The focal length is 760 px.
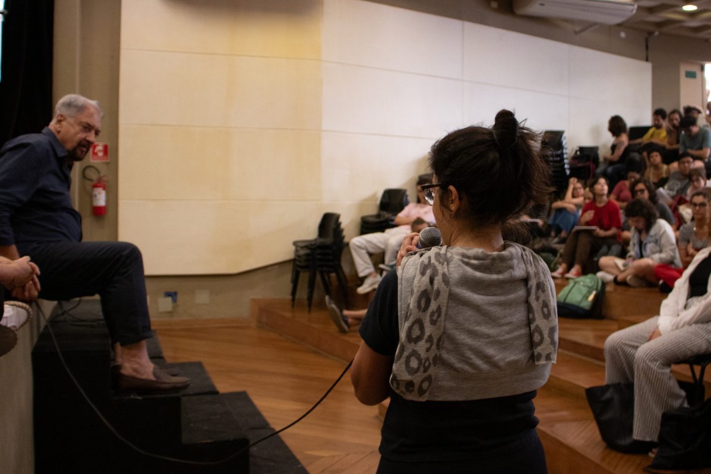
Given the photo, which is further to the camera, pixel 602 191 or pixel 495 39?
pixel 495 39

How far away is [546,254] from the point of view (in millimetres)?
7037

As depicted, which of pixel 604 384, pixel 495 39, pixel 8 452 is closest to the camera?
pixel 8 452

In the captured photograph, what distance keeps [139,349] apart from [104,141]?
14.0 ft

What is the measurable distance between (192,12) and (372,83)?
1844mm

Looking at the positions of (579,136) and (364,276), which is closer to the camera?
(364,276)

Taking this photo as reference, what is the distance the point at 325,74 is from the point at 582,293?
3297mm

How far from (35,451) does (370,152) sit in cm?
516

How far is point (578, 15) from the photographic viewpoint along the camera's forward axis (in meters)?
8.56

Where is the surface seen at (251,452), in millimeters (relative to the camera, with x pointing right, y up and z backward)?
(-439, -916, -3276)

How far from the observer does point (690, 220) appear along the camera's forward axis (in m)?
6.19

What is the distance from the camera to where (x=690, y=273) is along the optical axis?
3537 mm

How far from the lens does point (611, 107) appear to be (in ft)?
31.6

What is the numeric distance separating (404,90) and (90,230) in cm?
334

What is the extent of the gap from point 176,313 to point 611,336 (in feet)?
14.9

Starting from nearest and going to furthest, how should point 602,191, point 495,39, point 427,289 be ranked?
point 427,289 → point 602,191 → point 495,39

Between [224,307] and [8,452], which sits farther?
[224,307]

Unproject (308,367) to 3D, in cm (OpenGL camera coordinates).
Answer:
(-33, -92, -540)

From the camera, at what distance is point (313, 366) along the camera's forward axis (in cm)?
544

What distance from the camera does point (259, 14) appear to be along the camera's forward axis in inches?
280

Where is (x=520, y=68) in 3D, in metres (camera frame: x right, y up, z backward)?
(1.92, 1.95, -8.66)

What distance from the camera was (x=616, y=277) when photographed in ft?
19.0

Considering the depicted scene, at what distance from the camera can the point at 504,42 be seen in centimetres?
850
